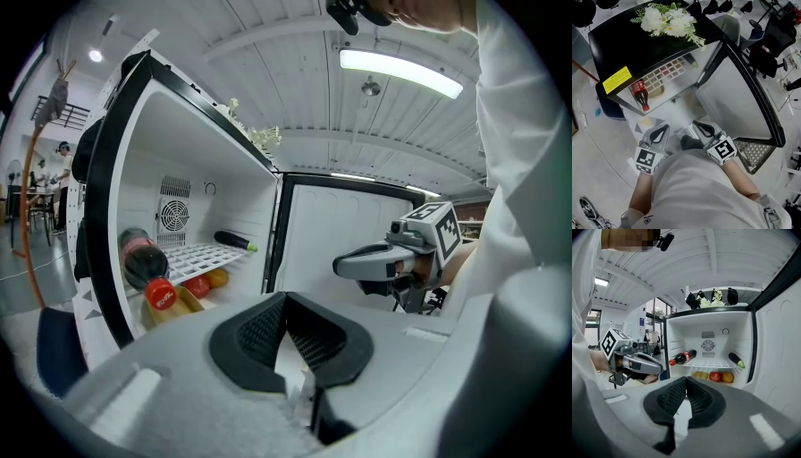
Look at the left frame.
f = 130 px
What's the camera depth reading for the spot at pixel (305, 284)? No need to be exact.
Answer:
The z-distance from the camera to the spot at pixel (305, 284) is 15 inches.
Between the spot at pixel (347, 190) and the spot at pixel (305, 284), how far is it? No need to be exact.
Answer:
The vector from the spot at pixel (305, 284) to the spot at pixel (347, 190) has a length of 12 inches.
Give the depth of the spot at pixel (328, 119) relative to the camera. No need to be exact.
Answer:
Seen from the camera, the spot at pixel (328, 119) lies at a depth of 78 inches.
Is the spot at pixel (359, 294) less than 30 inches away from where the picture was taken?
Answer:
Yes.
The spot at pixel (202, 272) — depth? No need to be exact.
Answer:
The range from the camera to the spot at pixel (202, 272) is 9 inches.
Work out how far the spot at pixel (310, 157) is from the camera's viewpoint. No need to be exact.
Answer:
Measured from the camera, the spot at pixel (310, 157) is 137 inches away.
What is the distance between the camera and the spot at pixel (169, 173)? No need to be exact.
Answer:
From the viewpoint of this photo, the spot at pixel (169, 173) is 10 inches away.
